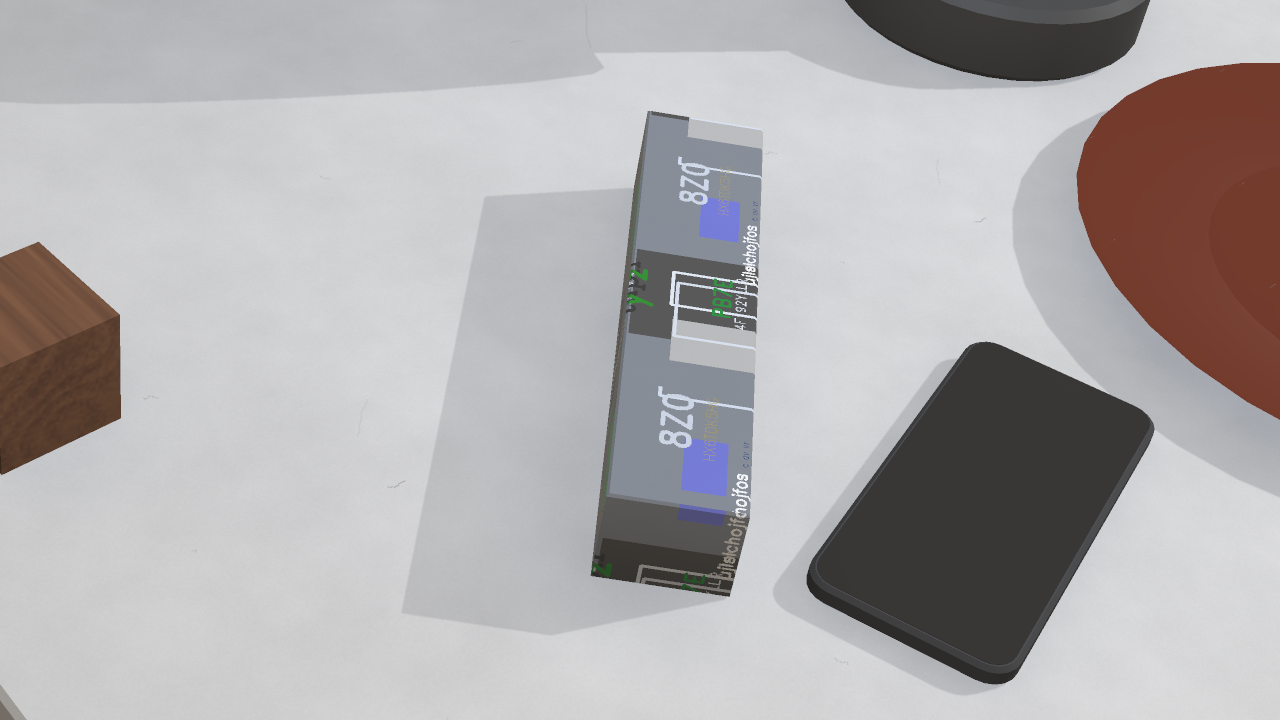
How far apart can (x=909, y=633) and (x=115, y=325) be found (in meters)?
0.26

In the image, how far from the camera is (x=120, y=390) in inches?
26.39

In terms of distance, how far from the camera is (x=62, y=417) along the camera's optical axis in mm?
658

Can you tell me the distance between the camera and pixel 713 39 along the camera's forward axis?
0.90 meters

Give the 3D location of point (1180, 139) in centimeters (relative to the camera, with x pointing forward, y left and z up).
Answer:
(87.2, -21.8, 8.9)

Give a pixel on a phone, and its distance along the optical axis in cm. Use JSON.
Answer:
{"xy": [982, 512], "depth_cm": 69.3}

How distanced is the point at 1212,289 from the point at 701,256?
209 millimetres

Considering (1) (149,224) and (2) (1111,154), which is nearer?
(1) (149,224)

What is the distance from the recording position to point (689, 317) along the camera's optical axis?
701 millimetres

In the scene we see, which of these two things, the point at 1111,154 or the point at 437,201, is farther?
the point at 1111,154

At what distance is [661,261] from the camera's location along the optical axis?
72.1 centimetres

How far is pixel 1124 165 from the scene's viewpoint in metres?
0.85

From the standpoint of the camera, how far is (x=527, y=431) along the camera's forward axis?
2.301ft

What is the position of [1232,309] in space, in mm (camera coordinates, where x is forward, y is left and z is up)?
(798, -219, 19)

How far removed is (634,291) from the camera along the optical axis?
0.71 meters

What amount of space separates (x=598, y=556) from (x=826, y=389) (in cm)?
12.7

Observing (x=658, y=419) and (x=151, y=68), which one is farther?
(x=151, y=68)

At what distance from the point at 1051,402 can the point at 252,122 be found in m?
0.31
